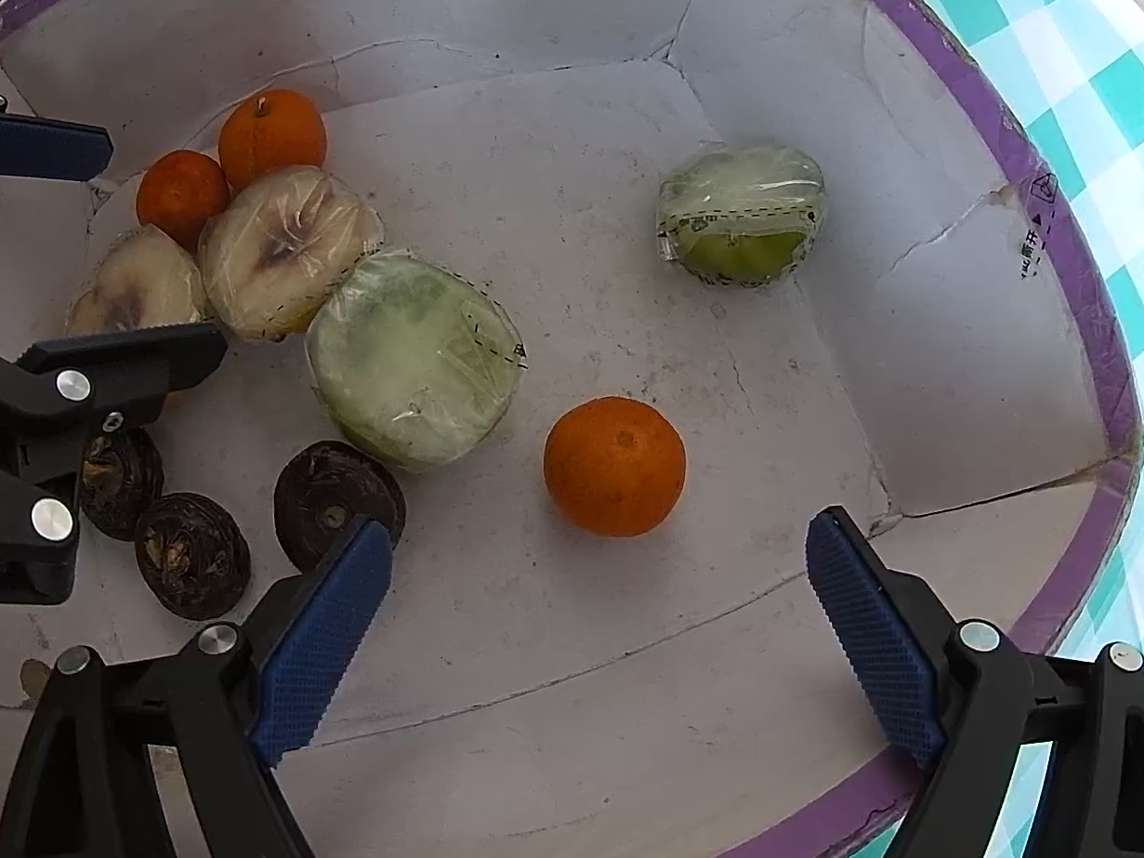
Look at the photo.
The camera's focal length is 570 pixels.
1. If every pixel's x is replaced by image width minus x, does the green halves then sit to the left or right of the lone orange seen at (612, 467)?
Right
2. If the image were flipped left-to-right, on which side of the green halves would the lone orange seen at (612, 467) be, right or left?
Left
